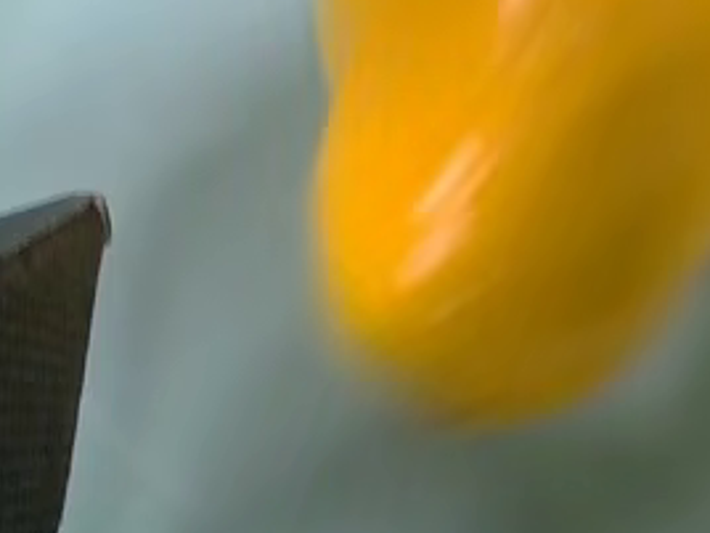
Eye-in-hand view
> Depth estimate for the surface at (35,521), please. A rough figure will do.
Approximately 8 cm.
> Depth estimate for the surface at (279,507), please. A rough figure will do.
Approximately 13 cm.
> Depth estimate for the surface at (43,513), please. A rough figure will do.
Approximately 8 cm.
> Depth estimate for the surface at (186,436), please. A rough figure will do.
Approximately 14 cm.
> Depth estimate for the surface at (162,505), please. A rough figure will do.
Approximately 13 cm.
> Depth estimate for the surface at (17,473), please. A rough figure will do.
Approximately 8 cm.
